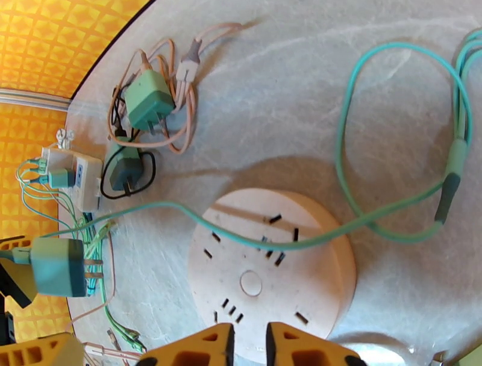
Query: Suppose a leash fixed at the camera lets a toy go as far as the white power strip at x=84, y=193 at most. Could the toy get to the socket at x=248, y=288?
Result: Yes.
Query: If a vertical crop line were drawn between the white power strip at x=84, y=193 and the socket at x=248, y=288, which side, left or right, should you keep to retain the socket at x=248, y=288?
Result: Right.
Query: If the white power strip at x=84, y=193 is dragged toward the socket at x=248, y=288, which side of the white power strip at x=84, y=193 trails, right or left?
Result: Left.
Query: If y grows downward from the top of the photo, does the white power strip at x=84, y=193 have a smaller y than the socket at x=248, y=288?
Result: Yes.
